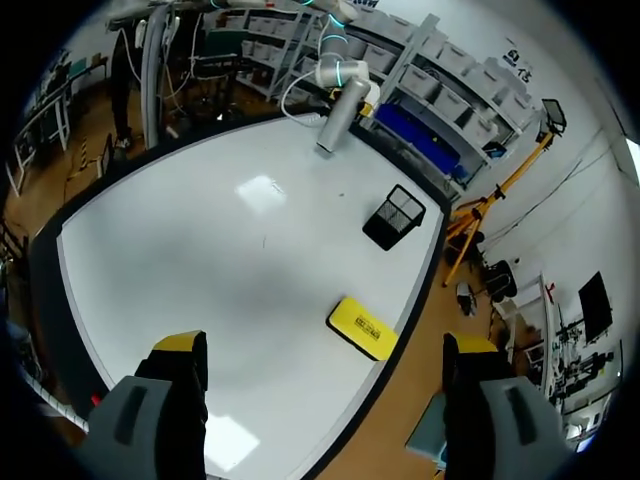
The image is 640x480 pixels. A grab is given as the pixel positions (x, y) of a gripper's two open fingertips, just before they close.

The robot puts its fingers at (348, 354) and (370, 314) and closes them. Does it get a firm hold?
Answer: Yes

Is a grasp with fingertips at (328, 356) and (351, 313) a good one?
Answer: No

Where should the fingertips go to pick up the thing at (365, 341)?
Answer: [[343, 352], [373, 313]]

